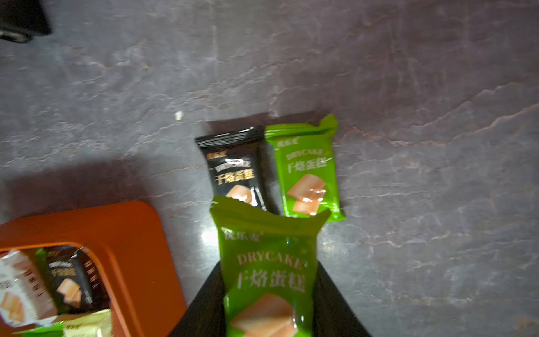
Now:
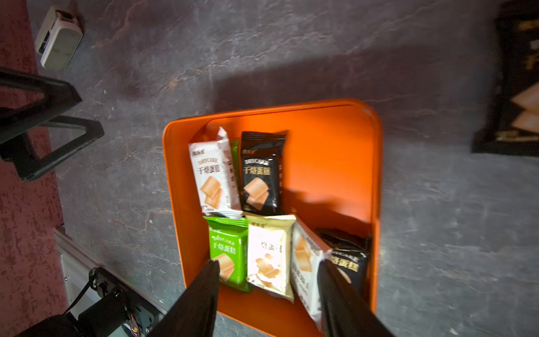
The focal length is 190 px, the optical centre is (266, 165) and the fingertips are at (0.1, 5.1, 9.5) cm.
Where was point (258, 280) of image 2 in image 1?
out of view
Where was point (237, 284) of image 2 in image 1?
out of view
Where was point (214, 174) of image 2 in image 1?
[9, 289]
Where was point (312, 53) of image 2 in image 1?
[93, 158]
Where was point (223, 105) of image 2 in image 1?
[22, 204]
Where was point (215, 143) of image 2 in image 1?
[1, 259]
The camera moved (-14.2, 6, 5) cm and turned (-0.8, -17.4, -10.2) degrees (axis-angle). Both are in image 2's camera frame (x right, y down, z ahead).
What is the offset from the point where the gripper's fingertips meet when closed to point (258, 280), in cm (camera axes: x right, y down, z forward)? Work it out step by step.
Same point in image 1: out of view, so can't triangulate
Depth by eye ≈ 19.7 cm
Right of the camera ≈ -0.8 cm
Down from the camera ≈ 11.2 cm
Offset = (right, down, depth) - fingertips = (-0.8, 11.2, 19.7) - (0.1, 5.1, 9.5) = (-0.9, 6.1, 10.2) cm
Between the fingers? no
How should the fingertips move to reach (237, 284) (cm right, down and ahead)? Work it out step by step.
Same point in image 1: out of view, so can't triangulate
Depth by eye ≈ 21.4 cm
Right of the camera ≈ -3.2 cm
Down from the camera ≈ 12.5 cm
Offset = (right, down, depth) - fingertips = (-3.2, 12.5, 21.4) - (0.1, 5.1, 9.5) = (-3.3, 7.4, 11.9) cm
Between the fingers? no
